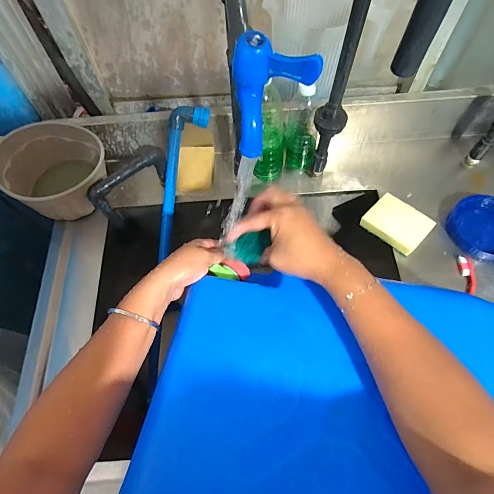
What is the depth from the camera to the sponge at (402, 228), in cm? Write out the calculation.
Edges: (372, 206), (422, 241)
Physical span across the line of sight: about 10.9 cm
Apparent span = sqrt((422 - 372)^2 + (241 - 206)^2) = 61 px
Focal length: about 340 px
Depth = focal length * physical span / apparent span = 340 * 10.9 / 61 = 60.8 cm
